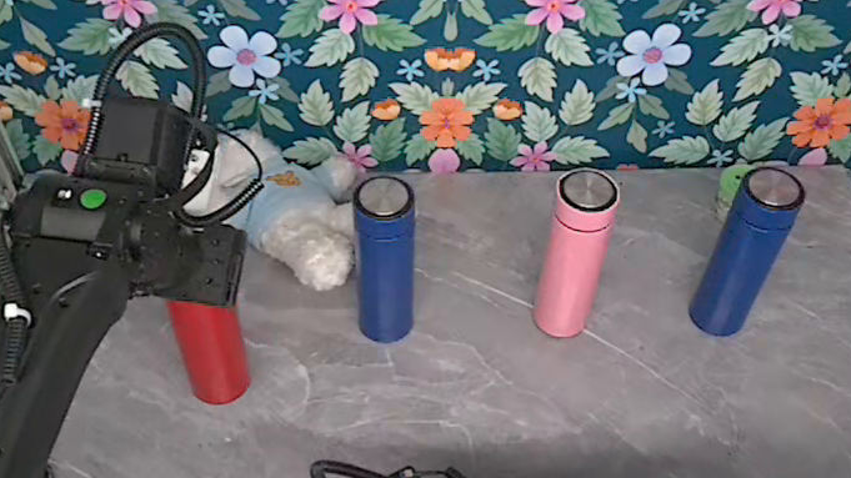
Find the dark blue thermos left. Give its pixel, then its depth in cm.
(385, 246), 94.8 cm
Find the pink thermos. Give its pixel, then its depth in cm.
(575, 246), 95.0 cm
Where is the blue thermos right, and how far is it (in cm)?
(749, 246), 97.7 cm
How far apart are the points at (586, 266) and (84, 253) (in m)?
0.585
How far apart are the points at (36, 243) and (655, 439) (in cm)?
68.7
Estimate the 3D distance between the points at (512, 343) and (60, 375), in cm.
63.7
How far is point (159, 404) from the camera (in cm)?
101.6
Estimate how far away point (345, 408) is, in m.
1.008
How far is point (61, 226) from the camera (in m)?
0.555
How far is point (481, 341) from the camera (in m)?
1.060
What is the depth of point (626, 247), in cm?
115.8
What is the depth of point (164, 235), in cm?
61.1
